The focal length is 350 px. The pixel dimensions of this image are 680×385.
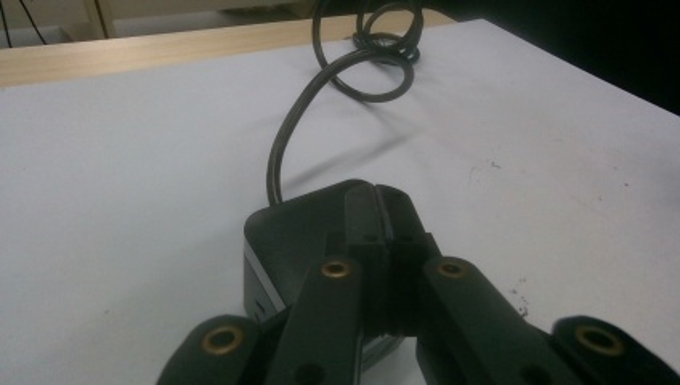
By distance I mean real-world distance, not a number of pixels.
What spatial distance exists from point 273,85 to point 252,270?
20.7cm

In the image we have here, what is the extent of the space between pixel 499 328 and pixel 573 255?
21.4 centimetres

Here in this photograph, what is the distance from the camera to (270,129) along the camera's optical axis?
0.253m

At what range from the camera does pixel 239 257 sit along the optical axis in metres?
0.178

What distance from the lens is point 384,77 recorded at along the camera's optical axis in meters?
0.344

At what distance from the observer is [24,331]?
0.448 feet

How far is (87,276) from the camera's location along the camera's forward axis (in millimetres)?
155

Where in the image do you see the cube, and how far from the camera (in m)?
(292,233), 0.122 m

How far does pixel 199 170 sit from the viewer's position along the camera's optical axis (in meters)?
0.212

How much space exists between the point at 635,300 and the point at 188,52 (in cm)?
40.6

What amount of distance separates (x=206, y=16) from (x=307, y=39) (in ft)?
3.996

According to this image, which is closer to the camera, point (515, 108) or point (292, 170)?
point (292, 170)

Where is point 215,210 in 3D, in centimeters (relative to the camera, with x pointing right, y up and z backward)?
(-7.0, -1.0, -19.4)

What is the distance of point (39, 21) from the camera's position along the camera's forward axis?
3.342ft

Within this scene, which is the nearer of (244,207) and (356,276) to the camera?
(356,276)

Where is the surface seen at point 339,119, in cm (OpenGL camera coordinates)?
(-0.1, 5.9, -28.0)

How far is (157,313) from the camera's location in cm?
15.1

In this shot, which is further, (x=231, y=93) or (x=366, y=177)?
(x=231, y=93)
